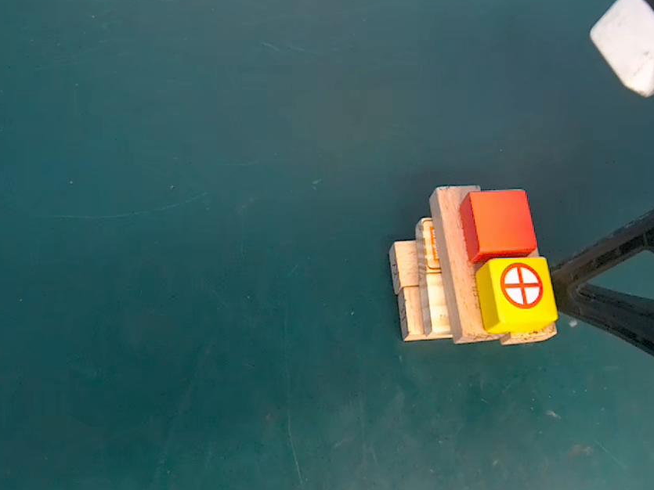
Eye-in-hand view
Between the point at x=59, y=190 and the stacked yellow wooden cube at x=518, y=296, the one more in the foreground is the stacked yellow wooden cube at x=518, y=296.
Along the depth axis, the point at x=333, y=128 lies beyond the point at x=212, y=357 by 5 cm.
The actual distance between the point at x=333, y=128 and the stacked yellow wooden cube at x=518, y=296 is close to 15 cm.
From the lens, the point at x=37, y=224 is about 28 cm away.
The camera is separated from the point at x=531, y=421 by 27 cm.
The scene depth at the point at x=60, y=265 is 28 cm.
